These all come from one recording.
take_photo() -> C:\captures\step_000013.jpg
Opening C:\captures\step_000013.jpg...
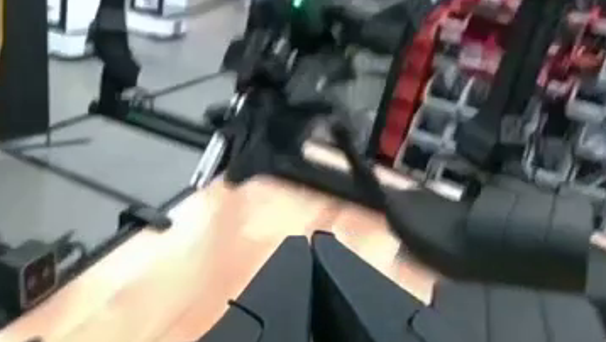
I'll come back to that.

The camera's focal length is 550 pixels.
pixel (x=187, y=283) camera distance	53.9 cm
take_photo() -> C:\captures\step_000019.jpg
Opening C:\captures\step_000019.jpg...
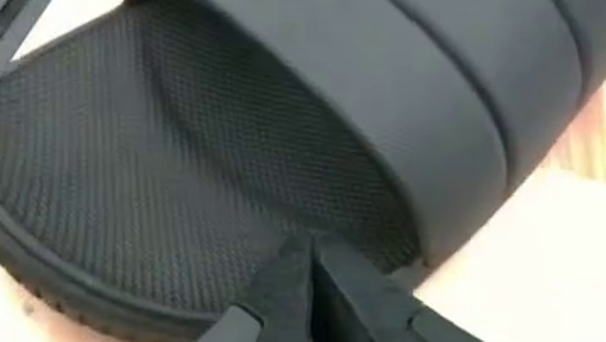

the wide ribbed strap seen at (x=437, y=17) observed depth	11.1 cm
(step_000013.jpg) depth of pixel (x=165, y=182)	229.9 cm
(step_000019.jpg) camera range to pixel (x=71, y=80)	12.2 cm
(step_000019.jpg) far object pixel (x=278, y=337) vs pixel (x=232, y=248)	pixel (x=232, y=248)
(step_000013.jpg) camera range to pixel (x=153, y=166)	240.7 cm
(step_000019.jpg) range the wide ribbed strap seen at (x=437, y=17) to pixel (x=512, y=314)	7.6 cm
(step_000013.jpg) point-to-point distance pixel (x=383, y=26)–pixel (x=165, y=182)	188.9 cm
